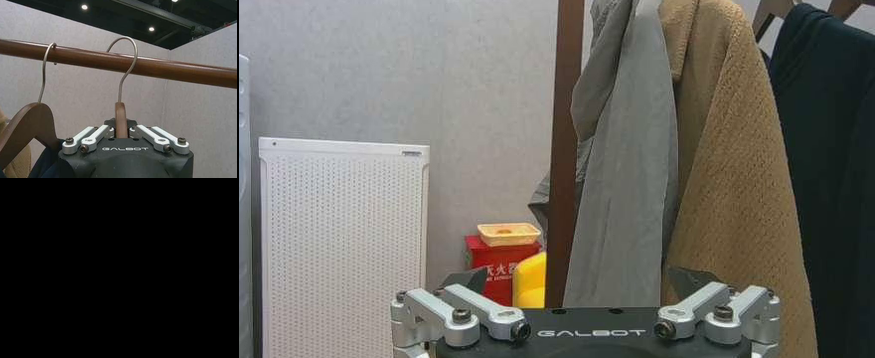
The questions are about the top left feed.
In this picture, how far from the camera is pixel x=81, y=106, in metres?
1.82
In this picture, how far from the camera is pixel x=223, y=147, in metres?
1.30
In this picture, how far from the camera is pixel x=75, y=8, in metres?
4.81
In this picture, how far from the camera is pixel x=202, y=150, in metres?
1.46
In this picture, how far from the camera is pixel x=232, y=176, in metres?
1.21
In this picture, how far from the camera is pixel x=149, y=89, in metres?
2.03
